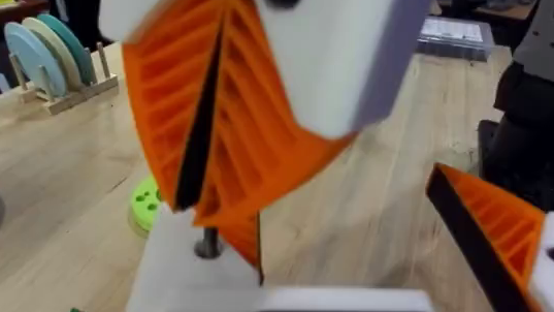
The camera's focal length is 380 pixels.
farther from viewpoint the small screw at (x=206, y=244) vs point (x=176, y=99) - Point (x=176, y=99).
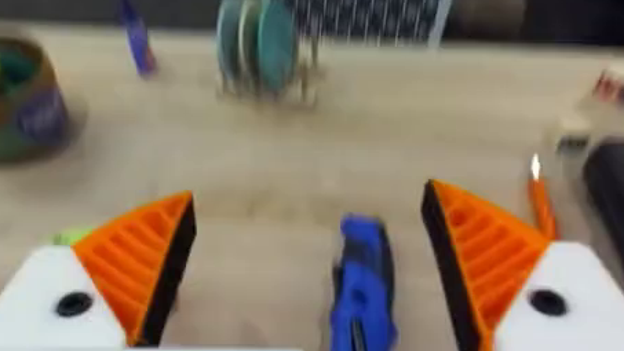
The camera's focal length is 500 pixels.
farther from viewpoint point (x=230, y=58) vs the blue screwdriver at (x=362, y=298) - Point (x=230, y=58).
